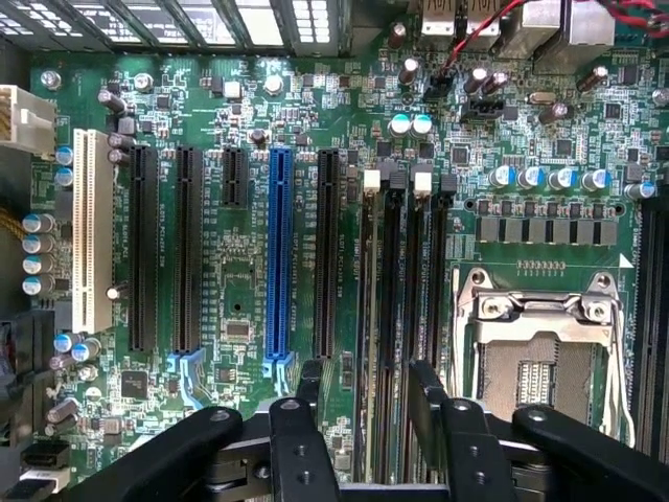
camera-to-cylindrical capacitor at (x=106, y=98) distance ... 0.171 meters
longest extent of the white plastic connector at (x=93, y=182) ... 0.084 meters
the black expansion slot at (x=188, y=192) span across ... 0.011 meters
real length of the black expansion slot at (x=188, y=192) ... 0.088 meters
